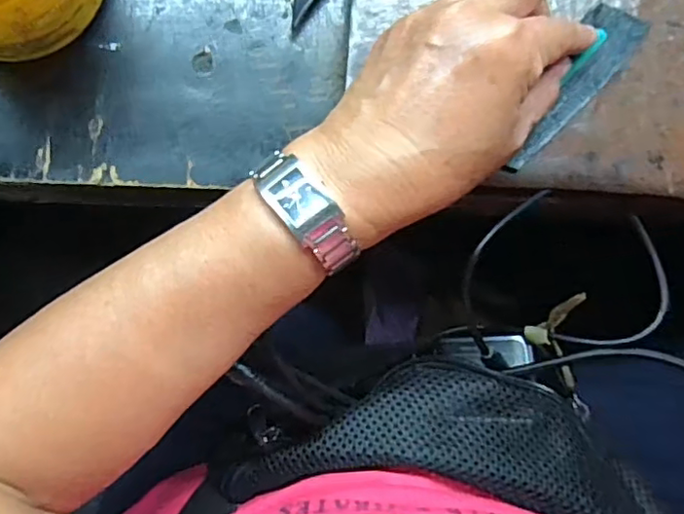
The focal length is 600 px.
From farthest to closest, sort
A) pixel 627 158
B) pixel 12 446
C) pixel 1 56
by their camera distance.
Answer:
pixel 627 158
pixel 1 56
pixel 12 446

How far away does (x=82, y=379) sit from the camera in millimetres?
230

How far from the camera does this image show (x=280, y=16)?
310 millimetres

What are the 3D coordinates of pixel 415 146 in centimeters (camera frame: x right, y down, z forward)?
(2.7, -4.4, 24.1)

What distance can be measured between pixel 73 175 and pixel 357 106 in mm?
151

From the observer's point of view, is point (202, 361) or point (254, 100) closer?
point (202, 361)

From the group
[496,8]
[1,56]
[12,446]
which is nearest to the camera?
[12,446]

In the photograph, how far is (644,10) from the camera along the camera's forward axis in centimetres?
31.3

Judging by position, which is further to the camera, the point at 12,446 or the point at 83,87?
the point at 83,87

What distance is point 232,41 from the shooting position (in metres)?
0.307

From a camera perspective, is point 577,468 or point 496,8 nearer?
point 496,8

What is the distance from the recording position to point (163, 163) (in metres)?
0.297

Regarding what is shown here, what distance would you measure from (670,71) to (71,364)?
305mm

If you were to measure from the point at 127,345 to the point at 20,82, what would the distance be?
6.37 inches

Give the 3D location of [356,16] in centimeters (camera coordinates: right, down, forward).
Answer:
(0.7, -12.1, 29.7)

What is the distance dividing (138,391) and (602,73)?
25.8 centimetres

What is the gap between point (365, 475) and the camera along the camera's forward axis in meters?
0.321

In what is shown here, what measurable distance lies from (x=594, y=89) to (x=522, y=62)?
0.088 metres

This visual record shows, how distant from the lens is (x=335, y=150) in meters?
0.247

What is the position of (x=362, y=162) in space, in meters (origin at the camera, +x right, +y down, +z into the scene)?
(0.007, -0.039, 0.243)

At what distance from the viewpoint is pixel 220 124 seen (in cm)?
30.3

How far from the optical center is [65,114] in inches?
11.51

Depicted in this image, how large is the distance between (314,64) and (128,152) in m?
0.108
